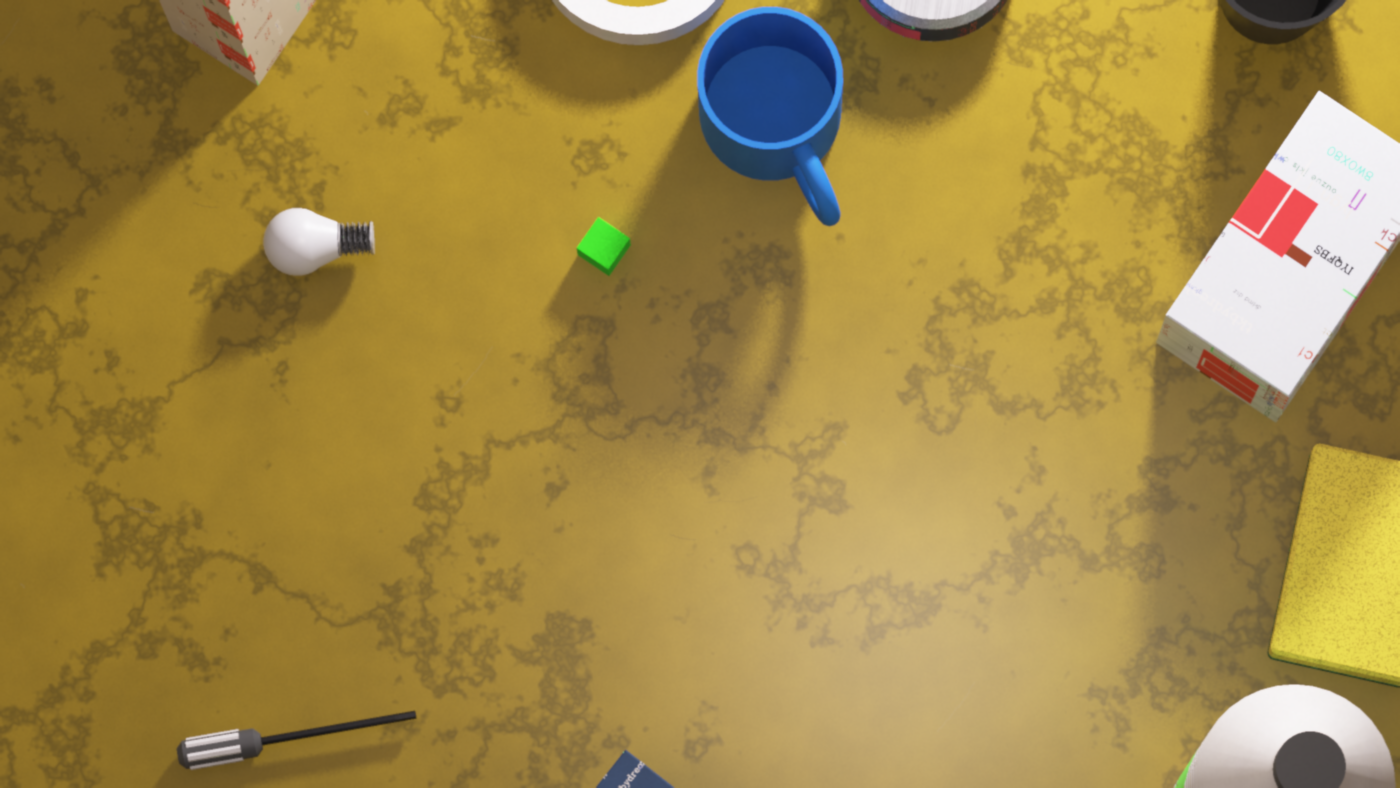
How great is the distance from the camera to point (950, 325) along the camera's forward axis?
293.5cm

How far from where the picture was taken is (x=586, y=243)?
292.5 cm

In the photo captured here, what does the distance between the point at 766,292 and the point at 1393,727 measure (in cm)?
36.7

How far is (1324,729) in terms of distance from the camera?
2626 mm

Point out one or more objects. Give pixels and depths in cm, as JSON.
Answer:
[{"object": "mug", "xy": [773, 100], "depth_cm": 295.0}, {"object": "screwdriver", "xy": [253, 741], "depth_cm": 289.1}]

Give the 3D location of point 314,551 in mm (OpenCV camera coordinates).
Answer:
(-186, 76, 2921)

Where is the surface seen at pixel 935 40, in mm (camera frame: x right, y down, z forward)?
(115, -172, 2951)

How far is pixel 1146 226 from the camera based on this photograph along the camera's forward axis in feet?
9.652

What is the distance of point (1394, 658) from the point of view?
2882 millimetres

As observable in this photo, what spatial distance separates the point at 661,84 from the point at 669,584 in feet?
0.807

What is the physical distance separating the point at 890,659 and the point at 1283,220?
0.282 metres

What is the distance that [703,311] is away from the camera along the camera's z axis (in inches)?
115.66

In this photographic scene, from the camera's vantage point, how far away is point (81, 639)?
2915 mm

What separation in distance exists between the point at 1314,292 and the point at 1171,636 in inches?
7.21

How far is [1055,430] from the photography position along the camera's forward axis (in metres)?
2.926
